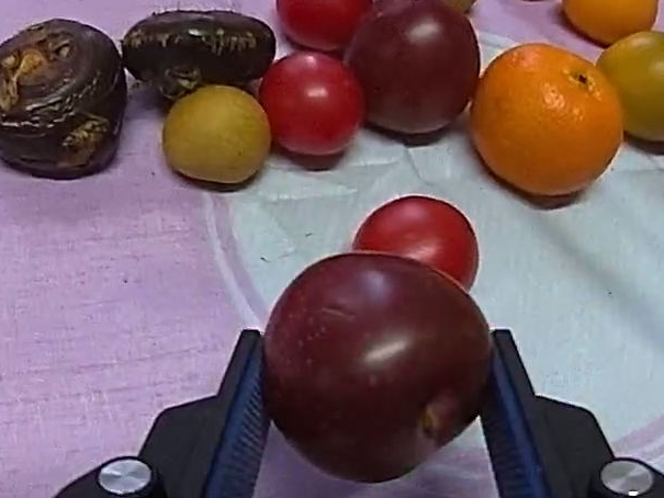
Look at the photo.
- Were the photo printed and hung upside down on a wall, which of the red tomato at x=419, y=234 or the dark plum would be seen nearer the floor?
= the red tomato
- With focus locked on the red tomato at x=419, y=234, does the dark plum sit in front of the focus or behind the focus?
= in front of the focus
